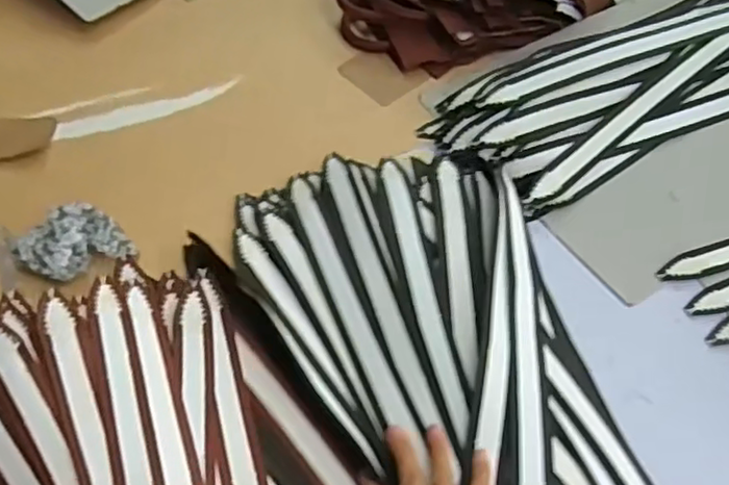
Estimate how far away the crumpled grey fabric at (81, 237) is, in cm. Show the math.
Edges: (16, 264), (117, 223)
Physical size ~ 10.4 cm
Size in pixels = sqrt((117 - 16)**2 + (264 - 223)**2) = 109 px
Focal length ~ 690 px
Distance = focal length * physical size / size in pixels = 690 * 10.4 / 109 = 65.8 cm
